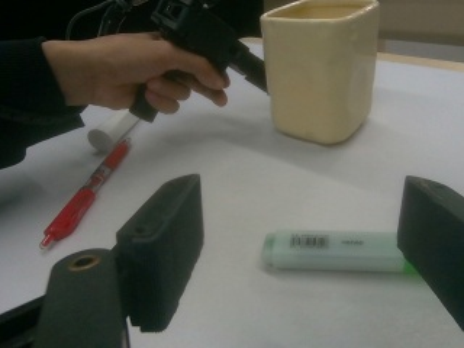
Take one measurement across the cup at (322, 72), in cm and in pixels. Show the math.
True size ≈ 9.7 cm
Opposite edges: (267, 72), (374, 72)
Apparent size = 374 − 267 = 107 px
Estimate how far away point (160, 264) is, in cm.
6.8
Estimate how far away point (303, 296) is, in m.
0.180
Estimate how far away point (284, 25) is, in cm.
24.5
